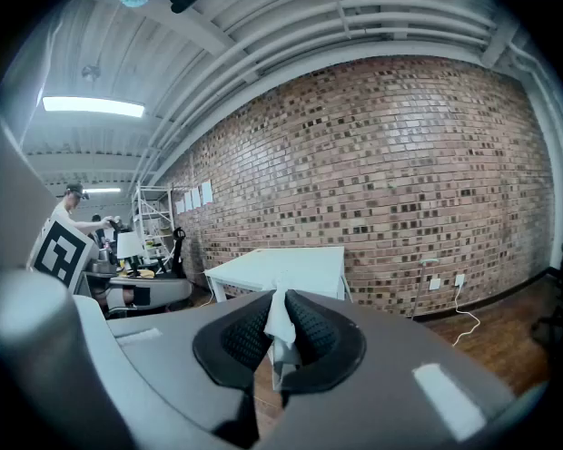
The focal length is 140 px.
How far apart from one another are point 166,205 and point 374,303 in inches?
142.75

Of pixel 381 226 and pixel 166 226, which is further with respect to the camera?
pixel 166 226

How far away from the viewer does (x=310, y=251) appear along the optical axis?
0.970m

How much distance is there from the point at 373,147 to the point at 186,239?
2.724 meters

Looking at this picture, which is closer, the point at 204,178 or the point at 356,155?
the point at 356,155

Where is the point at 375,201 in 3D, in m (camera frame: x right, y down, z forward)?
(0.650, -0.160, 0.830)

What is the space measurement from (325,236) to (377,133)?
0.866 meters

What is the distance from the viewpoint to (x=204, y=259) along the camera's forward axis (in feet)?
6.032

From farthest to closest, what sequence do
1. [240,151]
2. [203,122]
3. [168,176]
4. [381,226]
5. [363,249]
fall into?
[168,176], [203,122], [240,151], [363,249], [381,226]

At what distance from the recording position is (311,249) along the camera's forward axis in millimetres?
1006

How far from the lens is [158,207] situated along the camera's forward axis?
105.20 inches

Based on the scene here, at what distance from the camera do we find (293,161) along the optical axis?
1069mm

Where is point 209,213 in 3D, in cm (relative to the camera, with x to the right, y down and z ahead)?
(-94.0, -14.7, 166.1)

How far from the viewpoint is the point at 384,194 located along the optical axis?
2.609 ft

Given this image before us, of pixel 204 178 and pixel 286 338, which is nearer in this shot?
pixel 286 338

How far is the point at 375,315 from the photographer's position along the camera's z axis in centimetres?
5.7

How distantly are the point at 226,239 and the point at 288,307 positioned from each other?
1594 mm

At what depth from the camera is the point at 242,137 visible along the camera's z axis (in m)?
1.282

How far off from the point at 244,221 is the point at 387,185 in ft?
4.202

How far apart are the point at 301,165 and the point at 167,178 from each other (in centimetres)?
290.8

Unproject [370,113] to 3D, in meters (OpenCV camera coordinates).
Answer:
(0.661, -0.834, 0.742)

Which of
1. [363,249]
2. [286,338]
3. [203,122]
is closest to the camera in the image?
[286,338]

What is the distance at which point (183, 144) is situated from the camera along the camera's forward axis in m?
1.880
